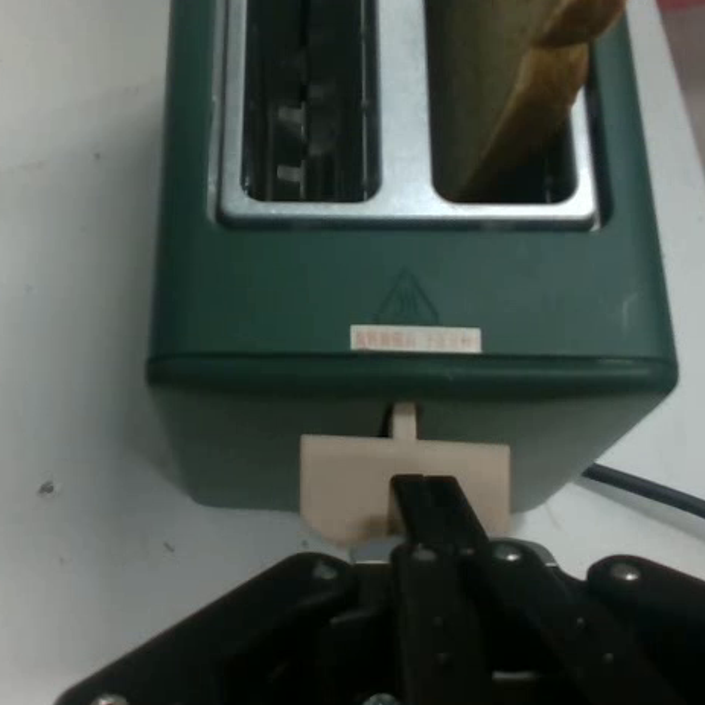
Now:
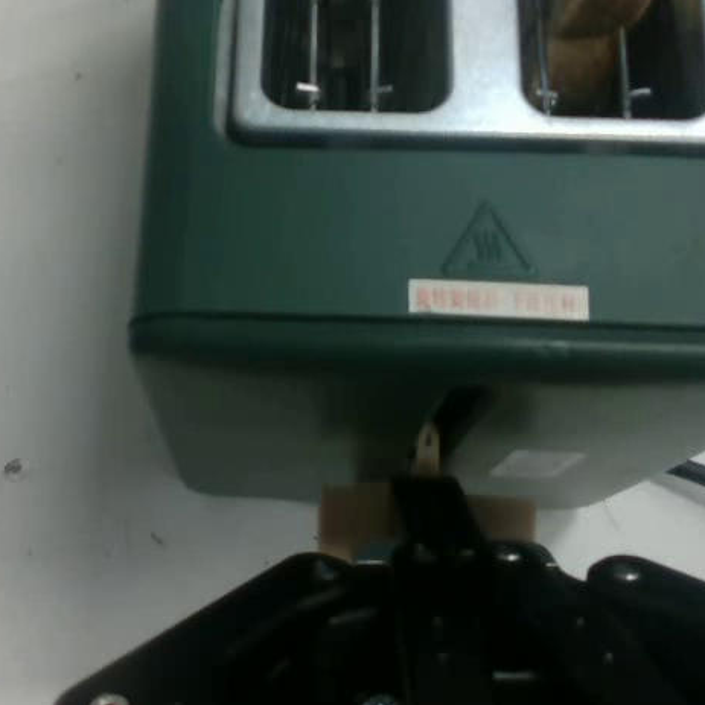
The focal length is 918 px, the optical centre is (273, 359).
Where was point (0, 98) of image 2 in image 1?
[31, 176]
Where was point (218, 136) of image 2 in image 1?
[210, 221]
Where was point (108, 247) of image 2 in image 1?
[124, 300]
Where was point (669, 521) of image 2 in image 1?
[603, 525]
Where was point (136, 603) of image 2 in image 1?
[150, 601]
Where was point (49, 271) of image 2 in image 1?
[74, 322]
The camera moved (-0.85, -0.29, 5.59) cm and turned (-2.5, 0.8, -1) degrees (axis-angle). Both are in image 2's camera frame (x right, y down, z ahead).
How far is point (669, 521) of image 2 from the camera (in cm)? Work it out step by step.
Match in image 1: (603, 525)
Lens distortion: small
Without the rotation = (603, 525) rotated by (2.5, -0.8, 1) degrees = (584, 489)
Disparity in x = 584 - 669 = -85 px
Pixels from centre = 584 - 273 = 311 px
Depth = (focal length · move right - pixels from centre · move ahead) / disparity = (918 · (-0.85) - 311 · 5.59) / (-85) = (-780.3 - 1738.49) / (-85) = -2518.79 / (-85) = 29.6 cm
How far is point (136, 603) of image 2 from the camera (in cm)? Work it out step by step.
Match in image 1: (150, 601)
Lens distortion: small
Without the rotation = (150, 601) rotated by (2.5, -0.8, 1) degrees = (134, 557)
Disparity in y = 557 - 603 = -46 px
Pixels from centre = 557 - 359 = 198 px
Depth = (focal length · move down - pixels from centre · move ahead) / disparity = (918 · (-0.29) - 198 · 5.59) / (-46) = (-266.22 - 1106.82) / (-46) = -1373.04 / (-46) = 29.8 cm
